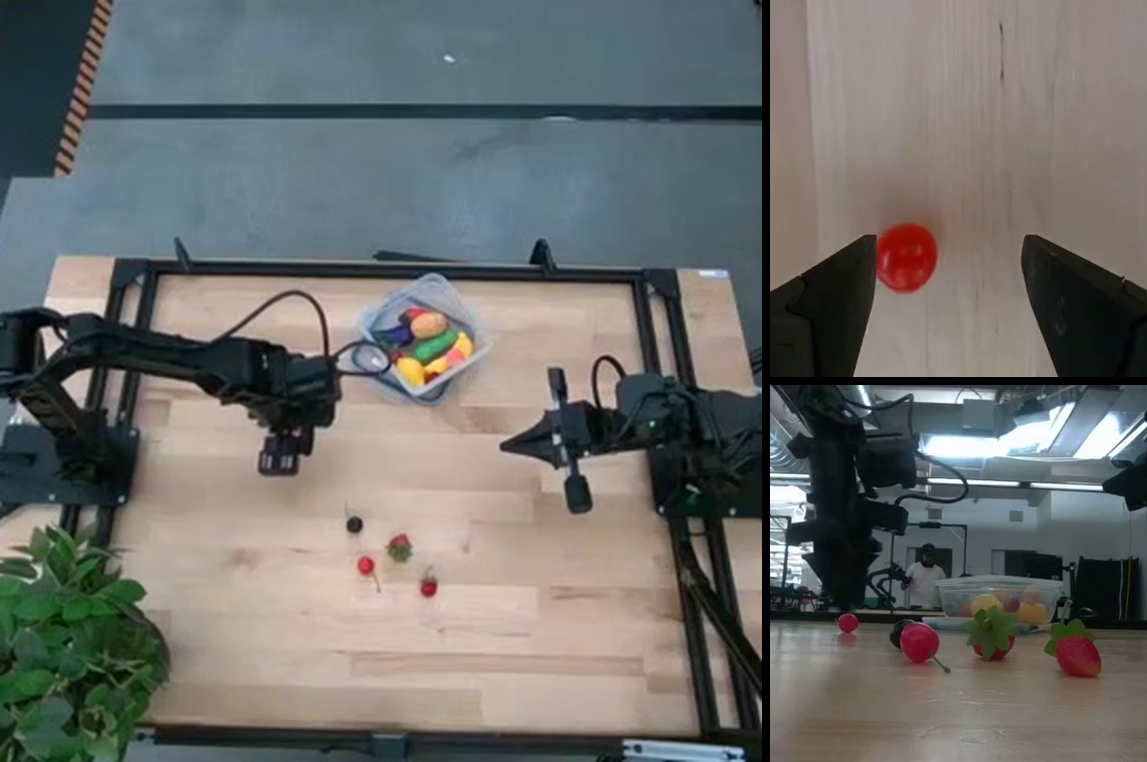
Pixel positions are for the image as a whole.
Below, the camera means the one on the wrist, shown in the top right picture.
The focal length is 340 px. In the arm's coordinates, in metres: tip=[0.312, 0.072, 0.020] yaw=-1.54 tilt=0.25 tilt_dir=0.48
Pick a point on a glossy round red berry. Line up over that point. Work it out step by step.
Glossy round red berry: at (905, 257)
Where the gripper would land: (955, 234)
Offset right in the image ≈ -0.017 m
Offset up in the image ≈ -0.003 m
Image right, in the arm's axes = (cos(yaw), sin(yaw)) = (cos(-1.54), sin(-1.54)) = (0.031, -1.000)
Image up, in the arm's axes = (-sin(yaw), cos(yaw)) = (1.000, 0.031)
Move = offset right · image right + offset up · image up = -0.017 · (0.031, -1.000) + (-0.003) · (1.000, 0.031) = (-0.004, 0.017) m
Target = tip + move = (0.312, 0.072) + (-0.004, 0.017) = (0.308, 0.089) m
Length of the move = √((-0.004)² + 0.017²) = 0.017 m
Lined up to begin with (within 0.02 m)? 0.017 < 0.02, so yes
